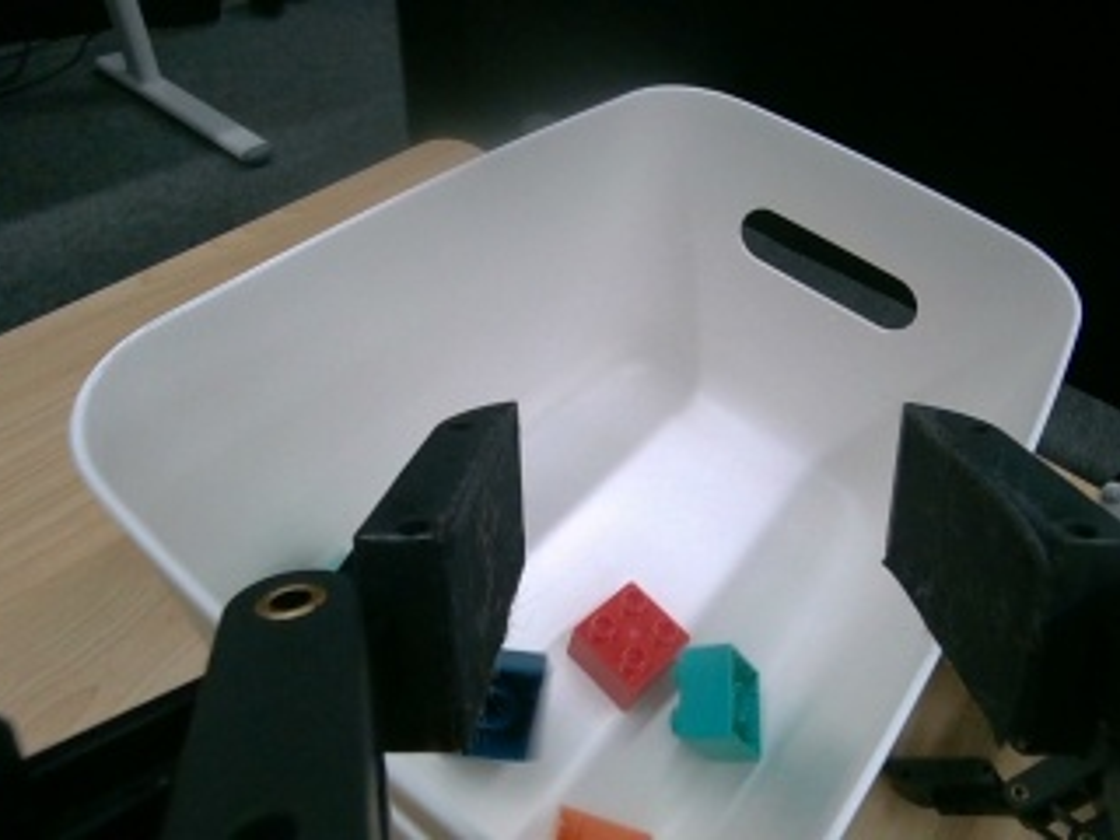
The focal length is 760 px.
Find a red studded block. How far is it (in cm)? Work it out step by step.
Position in the image: (628, 642)
Opposite edges: (594, 610), (661, 677)
Span in the image = √((661 − 594)² + (677 − 610)²) = 95 px
Real span ≈ 3.3 cm
Distance from the camera = focal length × real span / span in the image = 760 × 3.3 / 95 = 26.4 cm
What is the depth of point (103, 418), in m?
0.160
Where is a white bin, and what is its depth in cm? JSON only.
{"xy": [243, 376], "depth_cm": 19.9}
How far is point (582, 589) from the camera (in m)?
0.308
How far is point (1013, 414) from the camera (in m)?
0.240
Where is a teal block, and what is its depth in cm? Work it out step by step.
Position in the image: (719, 698)
Opposite edges: (717, 645), (717, 757)
Span in the image = 757 − 645 = 112 px
Real span ≈ 3.9 cm
Distance from the camera = focal length × real span / span in the image = 760 × 3.9 / 112 = 26.5 cm
